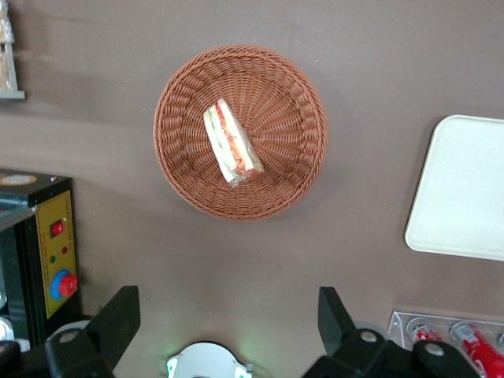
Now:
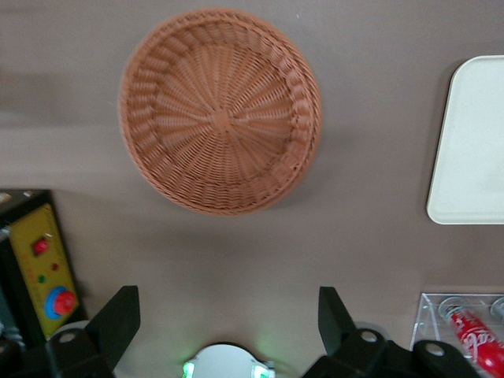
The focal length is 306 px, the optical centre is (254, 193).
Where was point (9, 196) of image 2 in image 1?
[34, 178]
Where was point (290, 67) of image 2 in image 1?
[307, 101]
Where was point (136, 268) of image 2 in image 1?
[138, 261]
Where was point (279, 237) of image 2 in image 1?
[274, 246]
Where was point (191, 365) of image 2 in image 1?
[175, 361]
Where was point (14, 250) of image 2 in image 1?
[36, 228]
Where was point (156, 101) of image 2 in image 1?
[186, 113]
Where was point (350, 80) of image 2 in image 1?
[352, 119]
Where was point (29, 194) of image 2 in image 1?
[53, 180]
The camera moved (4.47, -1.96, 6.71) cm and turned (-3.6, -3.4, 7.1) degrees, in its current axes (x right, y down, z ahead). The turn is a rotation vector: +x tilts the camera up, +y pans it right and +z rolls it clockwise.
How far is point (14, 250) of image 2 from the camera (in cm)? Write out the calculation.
In image 1: (36, 228)
Lens distortion: small
Without the rotation = (36, 228) rotated by (3.6, 3.4, -7.1) degrees = (68, 232)
Parallax in x = 68 − 14 = 54 px
Pixels from centre = 68 − 254 = -186 px
Depth = (focal length × move right − pixels from centre × move ahead) / parallax = (306 × 4.47 − (-186) × 6.71) / 54 = (1367.82 − (-1248.06)) / 54 = 2615.88 / 54 = 48.4 cm
